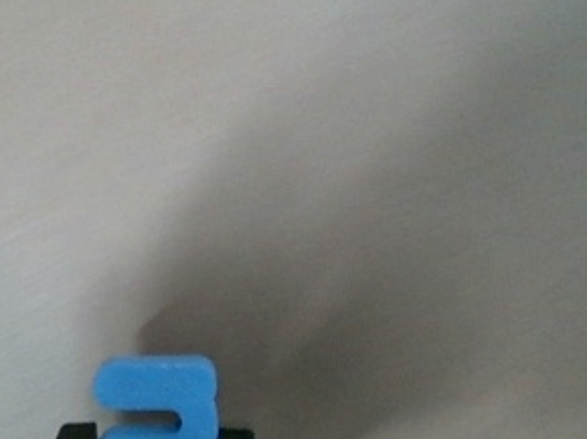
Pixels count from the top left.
Estimate depth: the spot at pixel (185, 185). Tell me briefly.
The depth is 16.1 cm.
distance camera the spot at pixel (527, 59)
Tell me briefly.
15.6 cm or so.
How far apart, point to point, are the spot at pixel (314, 403) and the spot at pixel (185, 185)? Tell me briefly.
roughly 5.4 cm
How far back from the lens is the spot at pixel (280, 92)? Tell me briefly.
Somewhere near 15.8 cm.
